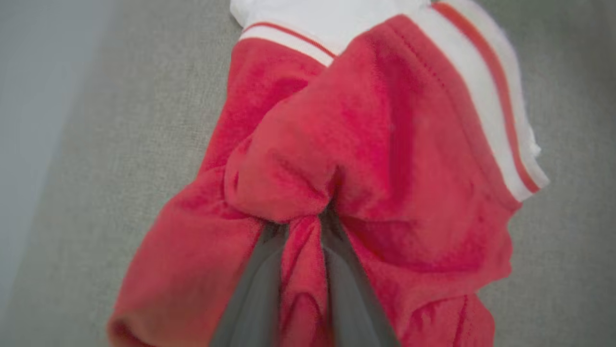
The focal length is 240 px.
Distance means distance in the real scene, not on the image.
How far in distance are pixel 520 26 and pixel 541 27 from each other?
0.066ft

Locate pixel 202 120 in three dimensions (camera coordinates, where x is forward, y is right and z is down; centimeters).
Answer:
(17.2, -7.7, -3.3)

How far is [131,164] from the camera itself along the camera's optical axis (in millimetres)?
175

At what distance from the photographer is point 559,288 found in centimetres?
13.3

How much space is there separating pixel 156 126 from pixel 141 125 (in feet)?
0.05

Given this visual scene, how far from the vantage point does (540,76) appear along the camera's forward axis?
0.16 metres

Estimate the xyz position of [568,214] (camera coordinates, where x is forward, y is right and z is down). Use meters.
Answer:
(0.142, 0.168, 0.032)

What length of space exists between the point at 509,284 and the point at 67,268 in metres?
0.30

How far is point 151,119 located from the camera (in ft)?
0.59

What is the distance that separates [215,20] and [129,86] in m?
0.09

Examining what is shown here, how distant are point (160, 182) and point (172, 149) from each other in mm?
26

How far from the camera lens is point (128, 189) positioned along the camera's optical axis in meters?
0.17

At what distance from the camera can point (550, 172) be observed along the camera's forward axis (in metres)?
0.15

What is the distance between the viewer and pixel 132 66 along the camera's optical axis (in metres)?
0.20

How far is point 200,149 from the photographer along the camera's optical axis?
6.55 inches

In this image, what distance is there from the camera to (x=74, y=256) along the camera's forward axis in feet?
0.55

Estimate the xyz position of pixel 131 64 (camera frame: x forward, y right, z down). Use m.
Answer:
(0.197, -0.150, -0.087)

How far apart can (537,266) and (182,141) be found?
9.73 inches
